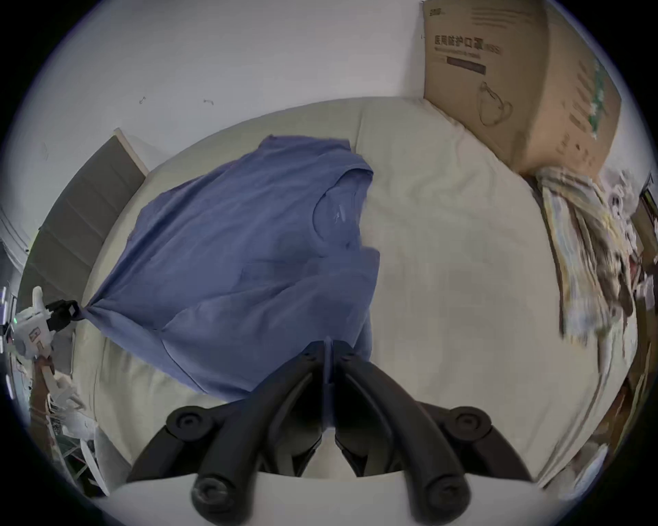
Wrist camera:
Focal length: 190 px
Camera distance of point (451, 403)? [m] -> 0.127
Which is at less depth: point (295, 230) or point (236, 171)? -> point (295, 230)
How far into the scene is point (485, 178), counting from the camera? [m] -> 0.263
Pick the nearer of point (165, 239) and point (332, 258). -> point (332, 258)
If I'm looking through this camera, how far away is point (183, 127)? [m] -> 0.610
